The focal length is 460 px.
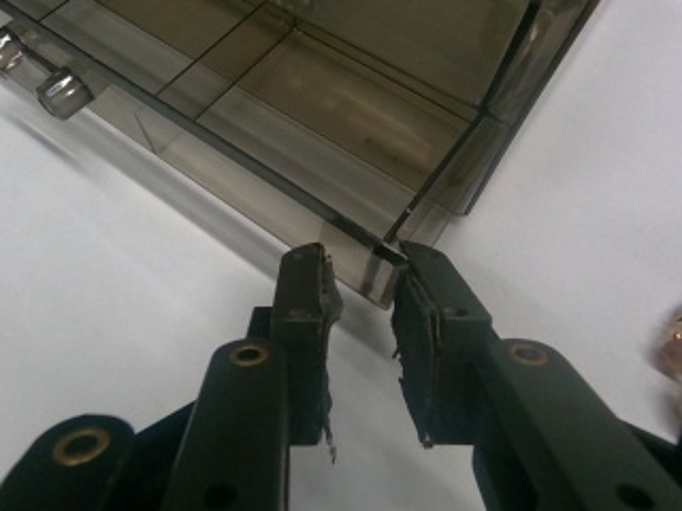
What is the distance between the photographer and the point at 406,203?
5.29 inches

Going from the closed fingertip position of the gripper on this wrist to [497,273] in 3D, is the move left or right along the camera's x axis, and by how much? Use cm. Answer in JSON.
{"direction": "right", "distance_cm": 3.9}

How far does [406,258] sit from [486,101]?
0.128 feet

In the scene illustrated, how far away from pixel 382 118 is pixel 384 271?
0.071 metres

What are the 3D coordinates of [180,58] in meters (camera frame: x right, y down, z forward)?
(-0.054, -0.066, 0.153)

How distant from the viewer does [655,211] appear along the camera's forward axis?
5.44 inches

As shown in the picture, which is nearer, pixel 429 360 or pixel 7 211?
pixel 429 360

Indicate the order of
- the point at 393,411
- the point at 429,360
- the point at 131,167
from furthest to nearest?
the point at 131,167 > the point at 393,411 > the point at 429,360

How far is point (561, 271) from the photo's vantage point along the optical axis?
0.426 feet

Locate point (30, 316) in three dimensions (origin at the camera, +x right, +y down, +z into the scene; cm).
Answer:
(-8.3, 1.6, 12.0)

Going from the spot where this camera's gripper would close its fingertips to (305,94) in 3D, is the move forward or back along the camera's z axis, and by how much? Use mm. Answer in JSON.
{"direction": "forward", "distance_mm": 35}

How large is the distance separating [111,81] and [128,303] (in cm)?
5.6

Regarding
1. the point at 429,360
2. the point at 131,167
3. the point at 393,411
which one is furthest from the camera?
the point at 131,167

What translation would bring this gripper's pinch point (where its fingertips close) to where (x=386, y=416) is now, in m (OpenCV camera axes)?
(0.007, 0.033, 0.001)

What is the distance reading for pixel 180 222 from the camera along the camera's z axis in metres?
0.132

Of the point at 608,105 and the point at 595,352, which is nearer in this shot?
the point at 595,352

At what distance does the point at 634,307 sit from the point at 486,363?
80mm

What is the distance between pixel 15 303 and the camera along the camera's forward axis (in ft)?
0.396

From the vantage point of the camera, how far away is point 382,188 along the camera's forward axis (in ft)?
0.448

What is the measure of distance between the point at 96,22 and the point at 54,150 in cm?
5.4

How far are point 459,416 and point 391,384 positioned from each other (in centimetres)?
4.2

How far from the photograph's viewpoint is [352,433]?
112 mm

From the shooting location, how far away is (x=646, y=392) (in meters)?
0.118

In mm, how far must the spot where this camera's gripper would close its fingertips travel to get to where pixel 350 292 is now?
7

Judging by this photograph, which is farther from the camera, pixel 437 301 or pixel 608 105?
pixel 608 105

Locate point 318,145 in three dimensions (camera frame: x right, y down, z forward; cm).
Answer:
(-0.7, -3.4, 14.2)

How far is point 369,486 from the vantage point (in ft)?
0.352
